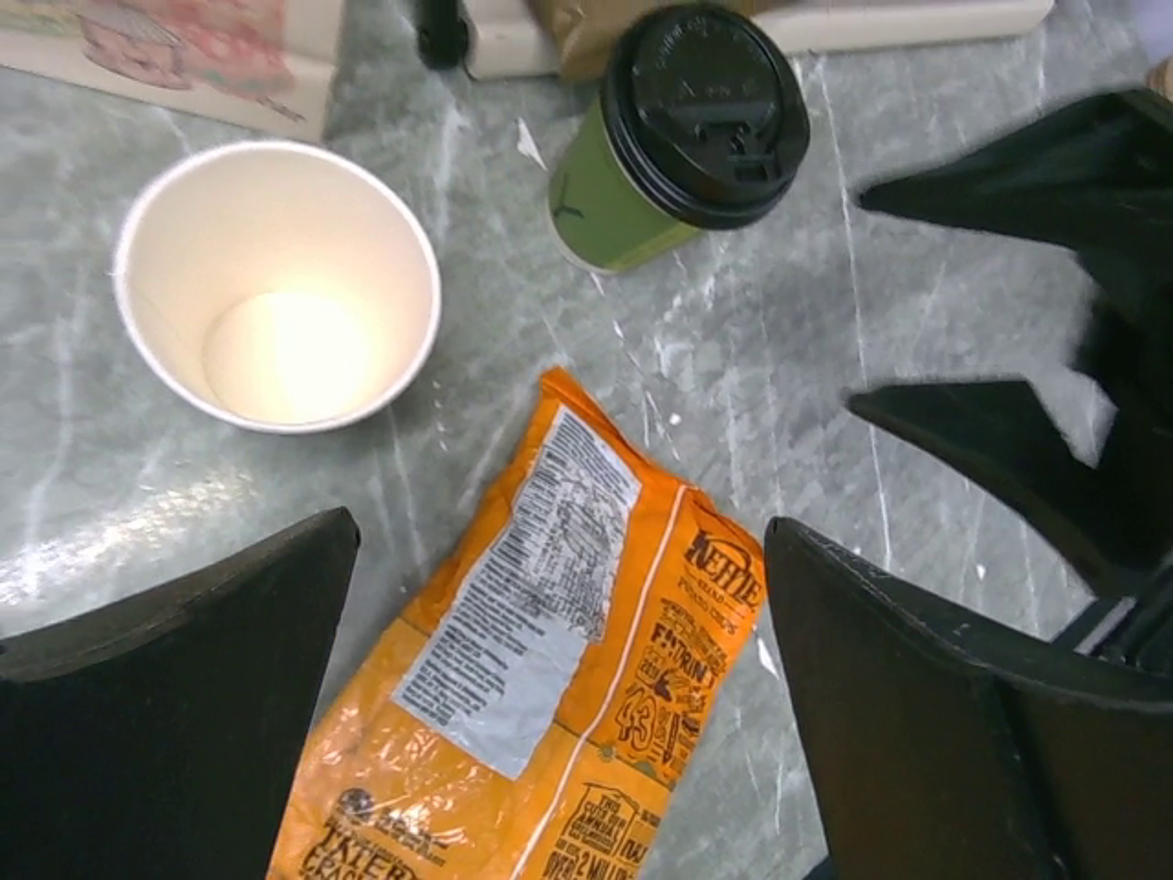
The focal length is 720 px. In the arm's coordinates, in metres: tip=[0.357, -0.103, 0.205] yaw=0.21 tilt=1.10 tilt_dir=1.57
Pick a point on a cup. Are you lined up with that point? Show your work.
Cup: at (279, 275)
Going straight down, the gripper lands at: (409, 550)
Offset right in the picture ≈ -0.064 m
Offset up in the picture ≈ 0.110 m
Picture right, in the arm's axes = (cos(yaw), sin(yaw)) = (cos(0.21), sin(0.21)) = (0.978, 0.208)
Picture up, in the arm's axes = (-sin(yaw), cos(yaw)) = (-0.208, 0.978)
Move = offset right × picture right + offset up × picture up = -0.064 × (0.978, 0.208) + 0.110 × (-0.208, 0.978) = (-0.085, 0.094) m
New position = tip + move = (0.357, -0.103) + (-0.085, 0.094) = (0.272, -0.009) m
Distance to move = √((-0.085)² + 0.094²) = 0.127 m
Lined up (within 0.02 m)? 0.127 ≥ 0.02, so no
